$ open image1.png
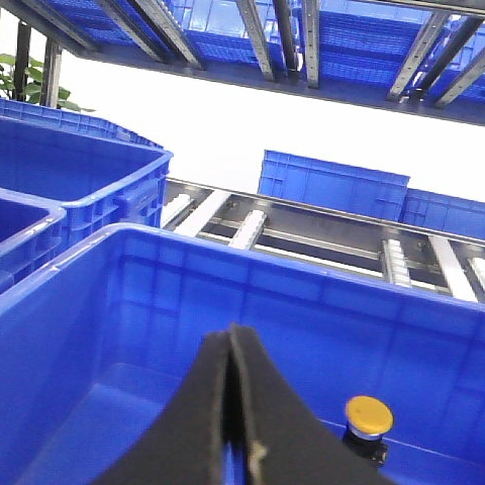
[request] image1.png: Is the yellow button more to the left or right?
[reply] right
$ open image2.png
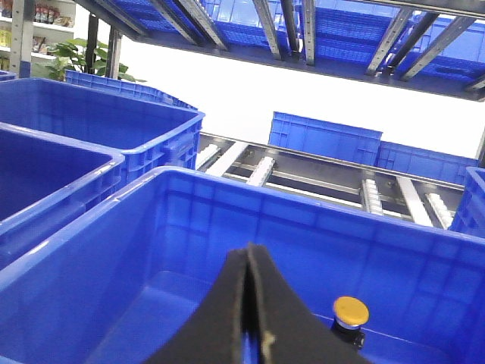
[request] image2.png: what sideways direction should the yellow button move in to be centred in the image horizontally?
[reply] left
